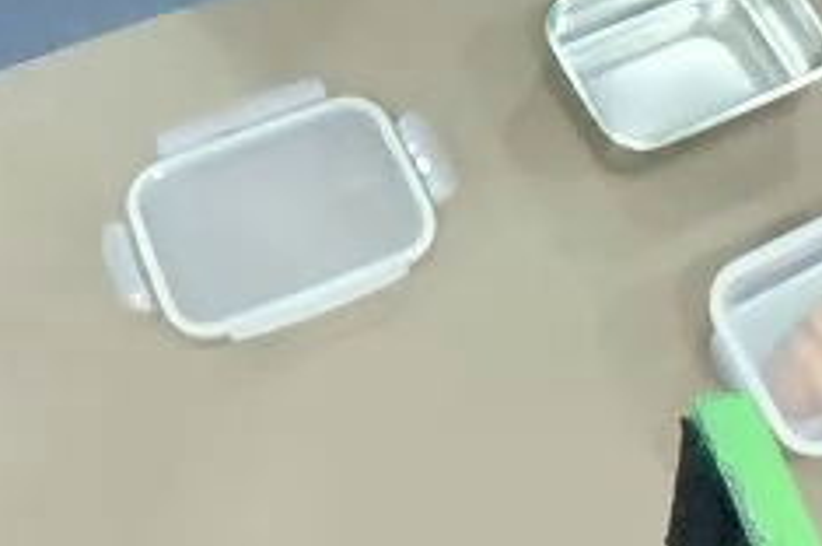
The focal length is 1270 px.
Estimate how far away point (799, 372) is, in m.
0.770
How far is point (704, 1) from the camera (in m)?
0.907
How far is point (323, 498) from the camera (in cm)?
74.4
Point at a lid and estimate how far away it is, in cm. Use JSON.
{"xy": [274, 211], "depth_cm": 83.4}
